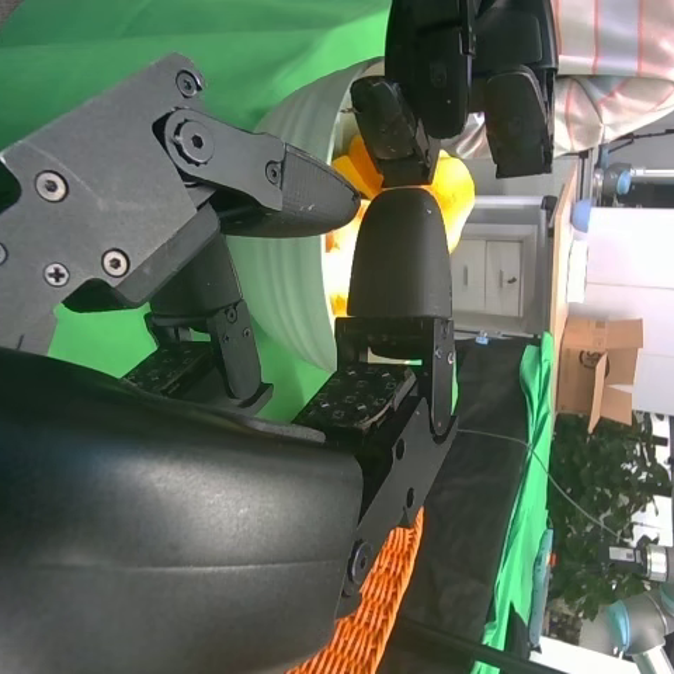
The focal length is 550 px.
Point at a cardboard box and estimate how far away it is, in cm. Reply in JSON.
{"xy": [597, 357], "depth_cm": 227.4}
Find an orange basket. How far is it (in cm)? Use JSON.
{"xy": [354, 652], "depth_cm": 41.0}
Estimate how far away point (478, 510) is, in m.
1.015
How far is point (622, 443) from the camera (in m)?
4.272
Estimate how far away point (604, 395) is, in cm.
244.0
